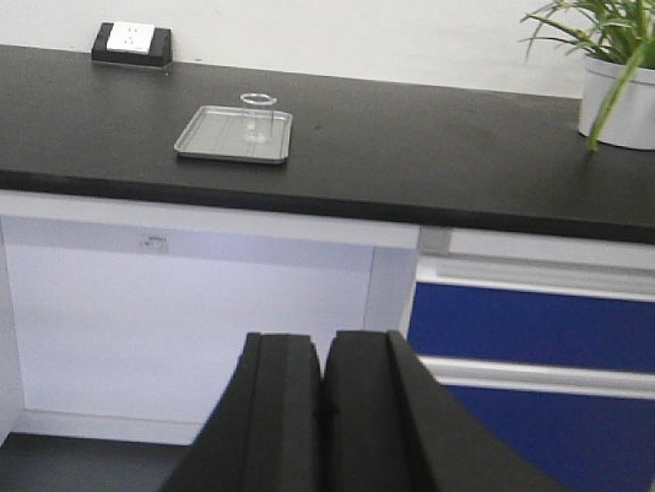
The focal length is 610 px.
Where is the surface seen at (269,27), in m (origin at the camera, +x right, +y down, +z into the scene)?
(-0.128, -0.480, 1.315)

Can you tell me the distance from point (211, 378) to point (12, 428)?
0.430m

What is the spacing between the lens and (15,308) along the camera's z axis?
47.28 inches

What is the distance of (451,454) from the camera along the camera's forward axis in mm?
79

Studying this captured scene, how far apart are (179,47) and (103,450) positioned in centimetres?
89.6

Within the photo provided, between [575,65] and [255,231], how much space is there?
98.7cm

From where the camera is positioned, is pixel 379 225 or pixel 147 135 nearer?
pixel 379 225

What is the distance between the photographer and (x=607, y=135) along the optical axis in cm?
102.3

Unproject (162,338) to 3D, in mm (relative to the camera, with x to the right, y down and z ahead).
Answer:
(-333, 185, 1237)

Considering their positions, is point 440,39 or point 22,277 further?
point 440,39

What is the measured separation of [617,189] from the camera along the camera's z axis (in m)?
0.825

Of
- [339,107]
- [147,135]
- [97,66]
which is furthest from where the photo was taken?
[97,66]

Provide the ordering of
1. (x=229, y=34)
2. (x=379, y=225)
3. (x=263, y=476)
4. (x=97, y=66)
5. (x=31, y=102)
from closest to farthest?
(x=263, y=476), (x=379, y=225), (x=31, y=102), (x=97, y=66), (x=229, y=34)

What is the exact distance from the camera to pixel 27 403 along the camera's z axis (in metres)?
1.308

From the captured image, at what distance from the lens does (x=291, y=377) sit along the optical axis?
0.100 meters

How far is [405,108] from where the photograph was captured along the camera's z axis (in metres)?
1.137

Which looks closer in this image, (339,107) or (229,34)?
(339,107)

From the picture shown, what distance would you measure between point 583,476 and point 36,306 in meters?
1.005

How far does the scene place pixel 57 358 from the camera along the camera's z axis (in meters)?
1.258

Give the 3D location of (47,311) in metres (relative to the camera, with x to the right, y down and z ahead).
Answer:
(-0.551, 0.127, 1.206)

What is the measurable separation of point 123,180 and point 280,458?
2.151 feet

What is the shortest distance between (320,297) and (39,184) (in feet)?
2.034

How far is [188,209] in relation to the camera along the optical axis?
2.321 feet
